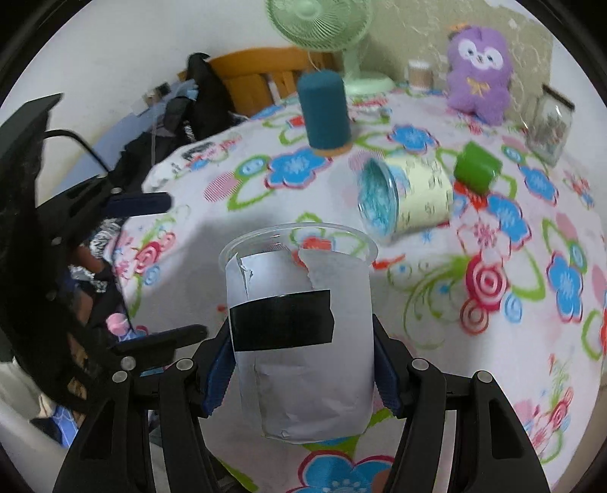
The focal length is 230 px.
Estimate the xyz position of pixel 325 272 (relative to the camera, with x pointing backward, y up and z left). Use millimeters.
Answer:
(-83, -5, -8)

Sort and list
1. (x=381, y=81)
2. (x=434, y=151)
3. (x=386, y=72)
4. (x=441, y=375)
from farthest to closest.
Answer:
(x=386, y=72), (x=381, y=81), (x=434, y=151), (x=441, y=375)

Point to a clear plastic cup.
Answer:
[300, 341]

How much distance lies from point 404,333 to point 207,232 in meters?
0.227

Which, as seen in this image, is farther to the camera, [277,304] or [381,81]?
[381,81]

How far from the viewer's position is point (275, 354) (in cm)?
7.2

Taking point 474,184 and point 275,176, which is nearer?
point 474,184

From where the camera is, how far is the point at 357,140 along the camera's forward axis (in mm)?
292

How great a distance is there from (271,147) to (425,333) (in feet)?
1.035

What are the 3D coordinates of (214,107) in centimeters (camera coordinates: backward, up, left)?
(-75.6, 61.7, 35.7)

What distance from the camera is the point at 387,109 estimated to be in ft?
1.099

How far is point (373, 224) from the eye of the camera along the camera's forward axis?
0.209 m

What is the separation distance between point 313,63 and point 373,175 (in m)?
0.538

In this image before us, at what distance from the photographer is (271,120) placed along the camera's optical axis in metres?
0.385

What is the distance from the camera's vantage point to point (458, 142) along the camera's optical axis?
0.846 ft

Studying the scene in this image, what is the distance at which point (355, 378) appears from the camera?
2.95 inches

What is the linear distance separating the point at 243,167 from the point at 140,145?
94.9cm

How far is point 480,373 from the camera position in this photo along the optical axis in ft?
0.198
